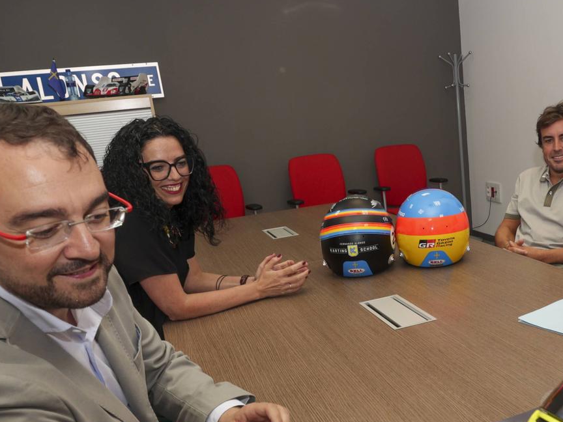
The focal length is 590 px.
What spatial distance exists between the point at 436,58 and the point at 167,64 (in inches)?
100

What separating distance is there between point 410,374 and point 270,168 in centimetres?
444

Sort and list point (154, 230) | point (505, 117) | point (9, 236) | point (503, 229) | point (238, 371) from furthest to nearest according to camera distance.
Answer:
point (505, 117), point (503, 229), point (154, 230), point (238, 371), point (9, 236)

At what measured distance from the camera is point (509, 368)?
1317 mm

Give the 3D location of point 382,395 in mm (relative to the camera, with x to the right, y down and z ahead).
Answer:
(232, 423, 1291)

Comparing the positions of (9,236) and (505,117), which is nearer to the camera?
(9,236)

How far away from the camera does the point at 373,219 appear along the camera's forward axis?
88.8 inches

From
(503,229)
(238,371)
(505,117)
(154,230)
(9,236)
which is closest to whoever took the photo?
(9,236)

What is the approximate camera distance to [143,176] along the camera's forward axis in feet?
7.23

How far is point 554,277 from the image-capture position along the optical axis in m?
1.99

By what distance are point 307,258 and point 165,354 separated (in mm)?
1286

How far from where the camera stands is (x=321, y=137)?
19.1 feet

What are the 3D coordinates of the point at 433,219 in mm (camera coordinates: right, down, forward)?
(592, 32, 2221)

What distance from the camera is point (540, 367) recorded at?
129 centimetres

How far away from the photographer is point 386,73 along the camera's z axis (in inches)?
231

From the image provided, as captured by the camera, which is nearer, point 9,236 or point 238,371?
point 9,236

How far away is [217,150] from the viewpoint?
18.4ft

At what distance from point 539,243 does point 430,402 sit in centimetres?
217

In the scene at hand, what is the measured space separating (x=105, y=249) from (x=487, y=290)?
1306mm

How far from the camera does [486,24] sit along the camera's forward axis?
544 centimetres

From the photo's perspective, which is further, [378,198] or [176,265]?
[378,198]

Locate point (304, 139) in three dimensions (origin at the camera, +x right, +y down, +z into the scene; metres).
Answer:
(0.26, -0.66, 5.79)

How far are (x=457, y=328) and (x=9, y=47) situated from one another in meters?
4.69
